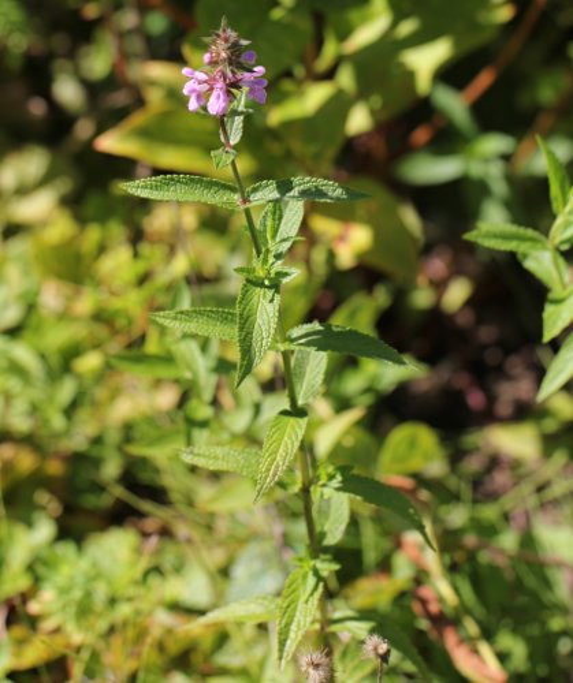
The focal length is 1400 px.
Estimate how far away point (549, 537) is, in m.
0.856
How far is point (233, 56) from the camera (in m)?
0.560
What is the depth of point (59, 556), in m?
0.820
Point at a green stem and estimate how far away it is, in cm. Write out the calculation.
Position in the image: (289, 383)
Endpoints: (223, 120), (326, 633)
Size in the image = sqrt((326 - 223)**2 + (633 - 120)**2) = 523 px
Actual size ~ 24.1 cm
Distance = focal length * actual size / size in the image = 1400 * 24.1 / 523 = 64.5 cm
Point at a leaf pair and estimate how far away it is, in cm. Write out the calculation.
Position in the image: (231, 193)
Endpoints: (122, 187), (363, 196)
Size in the image = sqrt((363 - 122)**2 + (196 - 187)**2) = 241 px
Actual size ~ 10.0 cm
Distance = focal length * actual size / size in the image = 1400 * 10.0 / 241 = 58.1 cm
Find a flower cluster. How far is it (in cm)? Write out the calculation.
Position in the image: (224, 74)
Endpoints: (196, 111), (248, 41)
Size in the image = sqrt((248 - 196)**2 + (111 - 41)**2) = 87 px
Actual size ~ 3.5 cm
Distance = focal length * actual size / size in the image = 1400 * 3.5 / 87 = 56.3 cm
